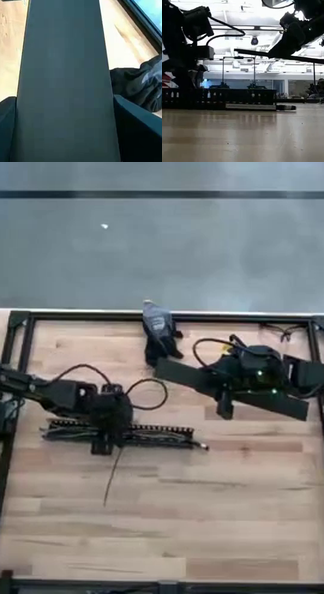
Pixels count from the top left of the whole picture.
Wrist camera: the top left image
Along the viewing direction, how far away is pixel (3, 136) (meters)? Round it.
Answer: 0.07 m
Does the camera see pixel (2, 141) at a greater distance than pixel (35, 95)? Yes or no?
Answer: no
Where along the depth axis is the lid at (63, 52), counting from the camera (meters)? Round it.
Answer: 0.11 m
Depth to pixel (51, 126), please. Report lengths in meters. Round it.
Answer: 0.09 m
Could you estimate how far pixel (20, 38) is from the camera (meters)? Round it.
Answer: 0.36 m
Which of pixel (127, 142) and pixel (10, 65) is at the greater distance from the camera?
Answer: pixel (10, 65)
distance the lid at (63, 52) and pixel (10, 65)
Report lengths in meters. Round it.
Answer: 0.24 m
